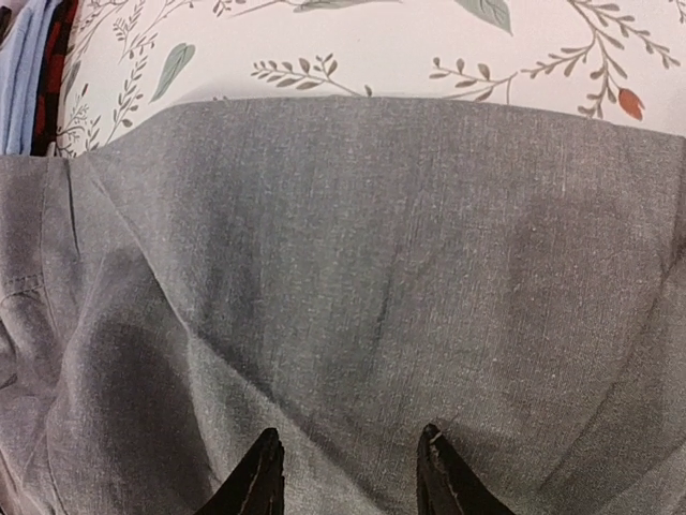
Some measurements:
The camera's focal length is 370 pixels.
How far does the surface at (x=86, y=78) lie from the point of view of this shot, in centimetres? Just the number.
17.0
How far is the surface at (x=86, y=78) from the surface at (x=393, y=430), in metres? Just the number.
0.249
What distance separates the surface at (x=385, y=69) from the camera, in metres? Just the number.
0.104
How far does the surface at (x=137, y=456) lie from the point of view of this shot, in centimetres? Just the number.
11.2
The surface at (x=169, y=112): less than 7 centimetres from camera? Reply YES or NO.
NO
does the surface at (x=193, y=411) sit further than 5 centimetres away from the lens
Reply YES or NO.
YES
